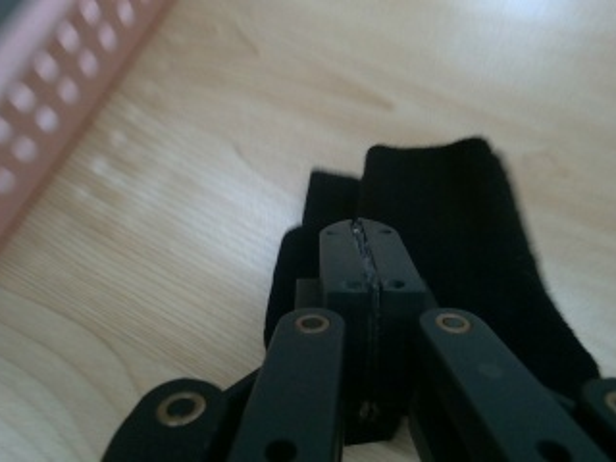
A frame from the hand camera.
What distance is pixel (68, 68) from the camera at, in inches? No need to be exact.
7 in

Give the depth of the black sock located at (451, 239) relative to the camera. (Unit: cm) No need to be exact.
18 cm

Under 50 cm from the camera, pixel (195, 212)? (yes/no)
yes

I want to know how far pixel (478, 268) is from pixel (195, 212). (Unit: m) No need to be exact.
0.12 m

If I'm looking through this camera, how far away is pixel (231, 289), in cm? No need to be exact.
18 cm

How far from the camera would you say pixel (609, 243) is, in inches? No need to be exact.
7 in

